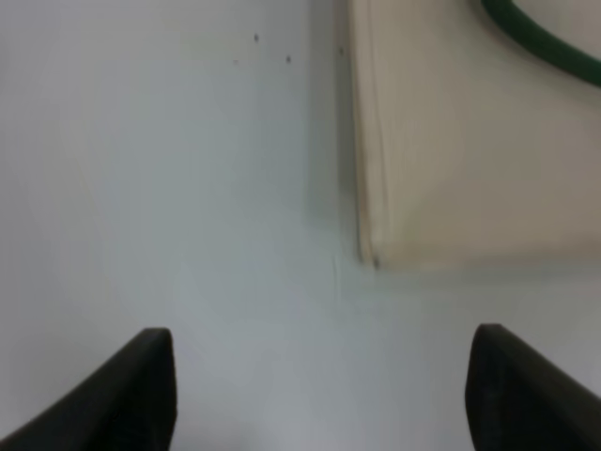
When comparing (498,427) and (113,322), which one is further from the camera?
(113,322)

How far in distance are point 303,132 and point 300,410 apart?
0.178 metres

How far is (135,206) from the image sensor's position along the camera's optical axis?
365 millimetres

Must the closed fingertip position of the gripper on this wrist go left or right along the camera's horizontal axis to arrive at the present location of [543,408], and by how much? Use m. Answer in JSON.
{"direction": "right", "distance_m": 0.034}

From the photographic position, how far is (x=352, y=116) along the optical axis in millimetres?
366

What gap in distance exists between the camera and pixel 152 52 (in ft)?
1.194

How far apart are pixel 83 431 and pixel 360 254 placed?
0.966 feet

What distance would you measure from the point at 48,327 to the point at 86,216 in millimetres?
74

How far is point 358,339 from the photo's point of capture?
14.51 inches

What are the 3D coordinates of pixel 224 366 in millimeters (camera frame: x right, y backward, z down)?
(-52, -366, 88)

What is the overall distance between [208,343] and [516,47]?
0.853 ft

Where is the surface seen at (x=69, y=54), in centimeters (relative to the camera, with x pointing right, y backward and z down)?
(-14.9, -36.3, -11.0)

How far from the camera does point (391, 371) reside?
14.53 inches

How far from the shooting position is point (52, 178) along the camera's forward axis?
36.2cm

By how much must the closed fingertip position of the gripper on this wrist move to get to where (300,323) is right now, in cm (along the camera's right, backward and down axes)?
(-0.7, -24.4, 3.1)

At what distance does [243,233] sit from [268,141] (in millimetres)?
61

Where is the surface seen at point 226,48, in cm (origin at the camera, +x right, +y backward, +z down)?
(-5.0, -36.4, -11.5)

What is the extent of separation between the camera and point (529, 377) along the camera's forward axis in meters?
0.097

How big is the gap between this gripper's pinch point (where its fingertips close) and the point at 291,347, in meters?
0.248

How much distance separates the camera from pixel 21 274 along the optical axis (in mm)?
363

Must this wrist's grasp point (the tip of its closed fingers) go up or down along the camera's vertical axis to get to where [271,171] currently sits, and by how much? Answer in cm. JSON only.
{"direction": "up", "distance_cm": 6.7}

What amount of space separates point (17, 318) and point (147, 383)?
0.302 meters

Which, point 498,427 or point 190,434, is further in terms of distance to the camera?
point 190,434

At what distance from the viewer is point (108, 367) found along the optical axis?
102 millimetres

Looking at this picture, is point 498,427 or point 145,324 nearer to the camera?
point 498,427
